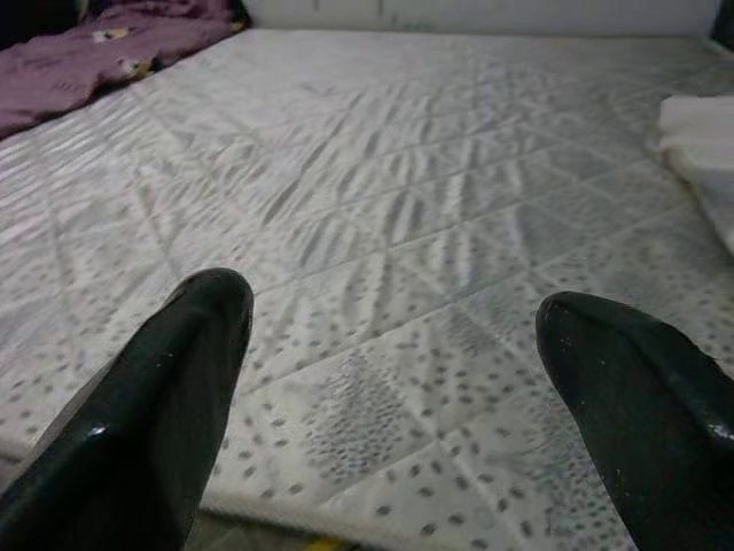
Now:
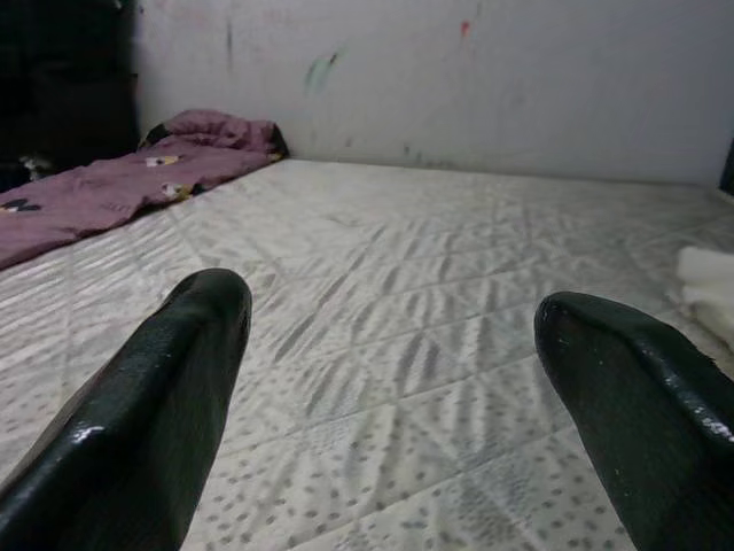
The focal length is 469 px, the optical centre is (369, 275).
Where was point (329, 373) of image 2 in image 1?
[319, 230]
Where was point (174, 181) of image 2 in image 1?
[130, 56]
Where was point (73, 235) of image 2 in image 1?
[31, 118]
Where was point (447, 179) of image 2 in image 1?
[425, 42]
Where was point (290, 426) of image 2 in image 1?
[287, 276]
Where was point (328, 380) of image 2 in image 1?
[318, 236]
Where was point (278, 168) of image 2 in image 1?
[241, 38]
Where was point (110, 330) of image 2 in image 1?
[94, 206]
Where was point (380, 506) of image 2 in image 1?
[376, 334]
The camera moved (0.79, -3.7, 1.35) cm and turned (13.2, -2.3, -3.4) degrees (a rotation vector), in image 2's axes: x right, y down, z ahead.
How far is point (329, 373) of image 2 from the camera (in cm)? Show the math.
In image 1: (319, 230)
Lens distortion: small
Corrected for the turn = (319, 230) rotated by (-13.2, 2.3, 3.4) degrees = (337, 336)
Parallax in y = 336 − 373 = -37 px
Pixels from centre = 336 − 275 = 61 px
Depth = (focal length × move down − pixels from centre × move ahead) / parallax = (469 × (-3.7) − 61 × 1.35) / (-37) = (-1735.3 − 82.35) / (-37) = -1817.65 / (-37) = 49.1 cm
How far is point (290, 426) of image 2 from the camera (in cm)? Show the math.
In image 1: (287, 276)
Lens distortion: small
Corrected for the turn = (287, 276) rotated by (-13.2, 2.3, 3.4) degrees = (301, 381)
Parallax in y = 381 − 426 = -45 px
Pixels from centre = 381 − 275 = 106 px
Depth = (focal length × move down − pixels from centre × move ahead) / parallax = (469 × (-3.7) − 106 × 1.35) / (-45) = (-1735.3 − 143.1) / (-45) = -1878.4 / (-45) = 41.7 cm
